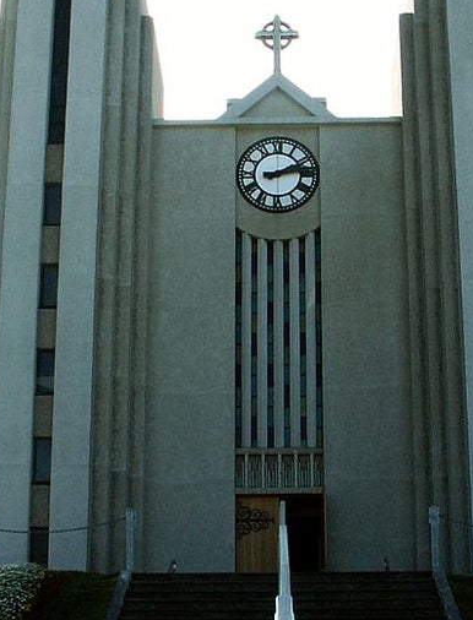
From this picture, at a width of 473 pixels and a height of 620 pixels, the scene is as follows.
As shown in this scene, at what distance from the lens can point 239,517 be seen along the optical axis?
24.1 metres

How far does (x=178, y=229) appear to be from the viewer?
85.4ft

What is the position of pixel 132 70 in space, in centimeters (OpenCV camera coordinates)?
(-219, -508, 2608)

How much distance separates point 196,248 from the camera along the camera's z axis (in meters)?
25.9

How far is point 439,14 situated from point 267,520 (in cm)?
1113

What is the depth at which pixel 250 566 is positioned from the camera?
2369 cm

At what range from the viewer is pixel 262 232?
2592 cm

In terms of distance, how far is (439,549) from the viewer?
2195cm

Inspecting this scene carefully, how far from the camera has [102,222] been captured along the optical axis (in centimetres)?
2437

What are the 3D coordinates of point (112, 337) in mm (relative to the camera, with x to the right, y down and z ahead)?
(-2438, 548, 23864)

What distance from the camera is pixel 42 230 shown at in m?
24.6

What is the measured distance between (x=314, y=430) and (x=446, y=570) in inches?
162

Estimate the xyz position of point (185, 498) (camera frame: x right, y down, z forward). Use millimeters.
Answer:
(-1020, 3777, 24149)

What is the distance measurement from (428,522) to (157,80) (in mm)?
12839

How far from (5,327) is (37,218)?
2324 millimetres

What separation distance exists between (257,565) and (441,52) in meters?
11.2

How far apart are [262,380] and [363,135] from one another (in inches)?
232

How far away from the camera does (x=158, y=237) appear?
2602 cm
